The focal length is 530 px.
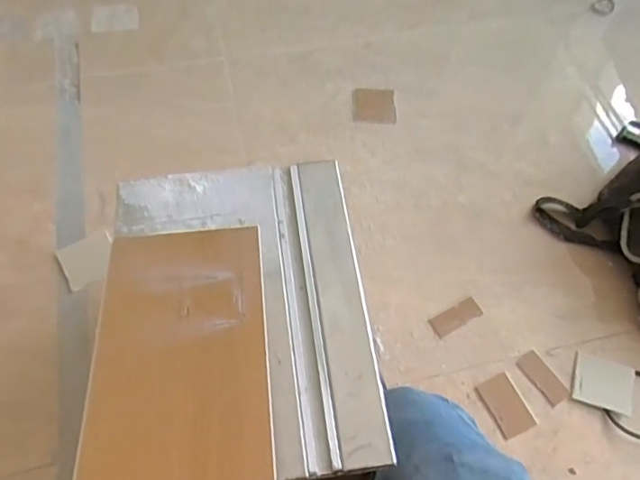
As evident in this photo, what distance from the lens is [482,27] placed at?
128.2cm

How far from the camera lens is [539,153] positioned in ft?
3.484

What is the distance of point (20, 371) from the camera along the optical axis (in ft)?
2.839

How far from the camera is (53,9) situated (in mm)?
1240

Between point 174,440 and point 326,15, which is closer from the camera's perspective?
point 174,440

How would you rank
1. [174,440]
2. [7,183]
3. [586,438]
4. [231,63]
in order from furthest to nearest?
[231,63] → [7,183] → [586,438] → [174,440]

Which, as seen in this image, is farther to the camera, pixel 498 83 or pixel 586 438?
pixel 498 83

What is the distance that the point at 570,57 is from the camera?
48.09 inches

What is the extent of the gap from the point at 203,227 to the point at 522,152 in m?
0.697

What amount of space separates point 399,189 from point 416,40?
0.424 metres

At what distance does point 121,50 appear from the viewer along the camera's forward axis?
46.93 inches

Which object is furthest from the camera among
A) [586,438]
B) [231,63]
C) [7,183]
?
[231,63]

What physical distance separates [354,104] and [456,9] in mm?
418

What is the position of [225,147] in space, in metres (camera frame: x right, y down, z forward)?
(-0.189, -0.185, 1.068)

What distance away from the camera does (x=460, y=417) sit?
70.5cm

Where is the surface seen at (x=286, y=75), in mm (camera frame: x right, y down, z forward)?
(-74, -362, 1173)

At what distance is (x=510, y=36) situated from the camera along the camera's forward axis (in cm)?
126.3

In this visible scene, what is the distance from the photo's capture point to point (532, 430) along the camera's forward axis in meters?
0.834

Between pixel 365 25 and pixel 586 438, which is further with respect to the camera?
pixel 365 25

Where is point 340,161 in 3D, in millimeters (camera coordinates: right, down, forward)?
(41, -159, 1076)

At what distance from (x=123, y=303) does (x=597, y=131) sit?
3.210 feet

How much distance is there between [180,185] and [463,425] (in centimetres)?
48.2

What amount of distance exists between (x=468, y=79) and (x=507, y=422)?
0.735 meters
